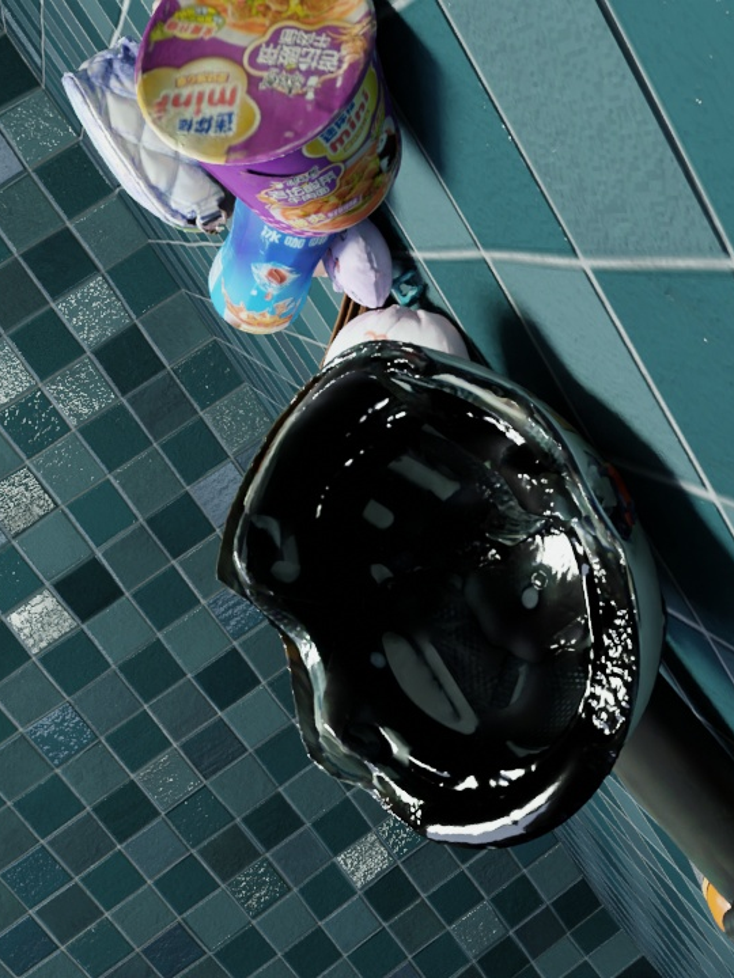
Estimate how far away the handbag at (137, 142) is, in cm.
90.4
